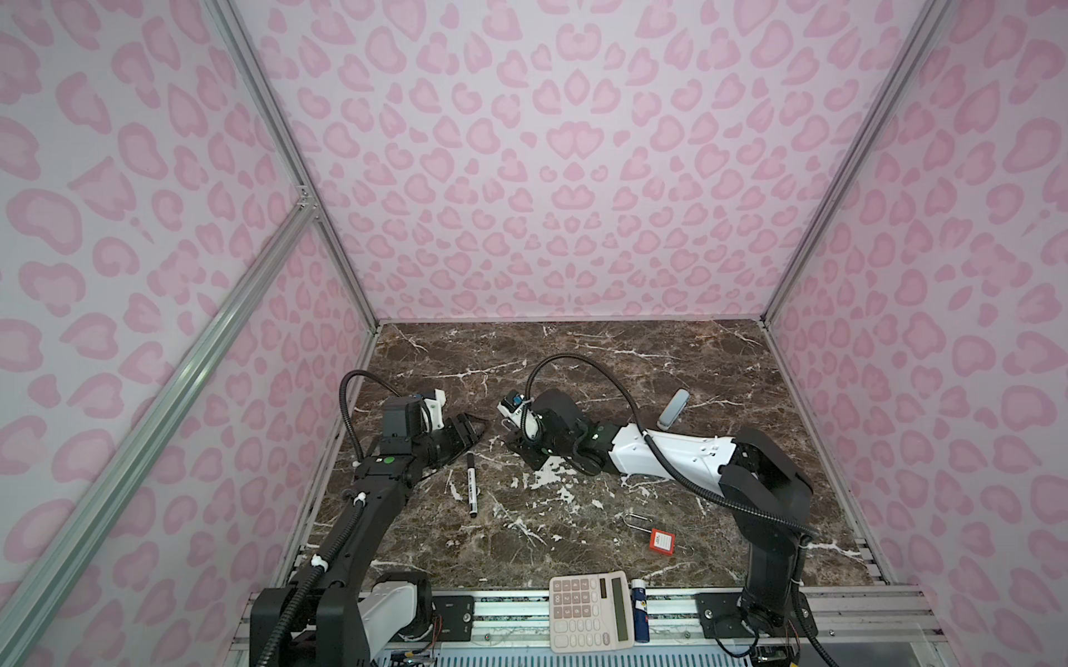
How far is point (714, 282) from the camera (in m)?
1.175
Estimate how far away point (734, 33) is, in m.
0.754
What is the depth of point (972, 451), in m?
0.688
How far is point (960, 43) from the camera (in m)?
0.692
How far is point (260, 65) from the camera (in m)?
0.770
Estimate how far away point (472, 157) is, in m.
0.916
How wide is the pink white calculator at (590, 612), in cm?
14.7
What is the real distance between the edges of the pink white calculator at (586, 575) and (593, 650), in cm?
11.3
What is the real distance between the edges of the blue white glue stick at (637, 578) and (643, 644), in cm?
10.0
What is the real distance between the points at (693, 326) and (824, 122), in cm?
55.0
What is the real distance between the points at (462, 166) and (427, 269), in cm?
30.7
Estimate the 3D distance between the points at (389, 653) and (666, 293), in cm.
104.8
